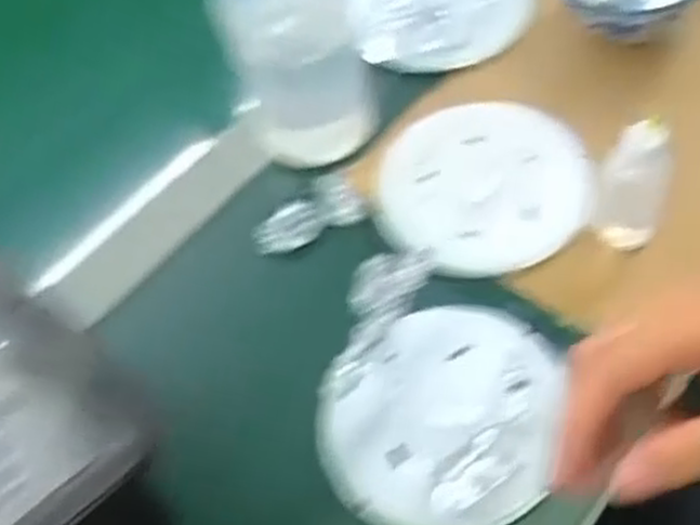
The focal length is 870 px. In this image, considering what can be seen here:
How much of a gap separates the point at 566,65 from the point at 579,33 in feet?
0.078

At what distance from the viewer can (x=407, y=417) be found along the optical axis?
0.459 meters

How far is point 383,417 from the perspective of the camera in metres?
0.462

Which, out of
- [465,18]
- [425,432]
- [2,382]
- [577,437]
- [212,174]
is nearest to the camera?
[577,437]

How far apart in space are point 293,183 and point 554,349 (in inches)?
8.06

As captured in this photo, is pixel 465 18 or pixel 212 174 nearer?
pixel 212 174

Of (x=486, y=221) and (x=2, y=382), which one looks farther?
(x=486, y=221)

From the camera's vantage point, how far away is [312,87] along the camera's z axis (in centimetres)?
57.1

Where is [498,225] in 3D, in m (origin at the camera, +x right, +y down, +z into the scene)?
(0.092, -0.022, 0.525)

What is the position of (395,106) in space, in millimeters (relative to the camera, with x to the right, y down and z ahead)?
(34, -104, 598)

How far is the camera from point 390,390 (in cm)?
47.3

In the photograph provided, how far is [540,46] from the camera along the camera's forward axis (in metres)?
0.598

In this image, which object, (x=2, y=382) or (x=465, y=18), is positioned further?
(x=465, y=18)

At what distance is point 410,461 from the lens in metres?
0.444

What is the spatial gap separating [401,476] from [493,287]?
0.129 m

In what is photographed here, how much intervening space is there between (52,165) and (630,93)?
540 millimetres

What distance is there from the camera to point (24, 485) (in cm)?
35.9

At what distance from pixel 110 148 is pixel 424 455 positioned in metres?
0.529

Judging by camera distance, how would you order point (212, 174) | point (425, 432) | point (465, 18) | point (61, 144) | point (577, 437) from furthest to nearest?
point (61, 144) > point (465, 18) > point (212, 174) > point (425, 432) > point (577, 437)

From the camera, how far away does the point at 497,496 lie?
42.7 cm

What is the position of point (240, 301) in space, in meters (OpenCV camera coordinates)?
(-0.060, 0.024, 0.521)

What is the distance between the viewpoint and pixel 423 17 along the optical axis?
62.1cm

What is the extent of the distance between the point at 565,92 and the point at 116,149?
44.7cm
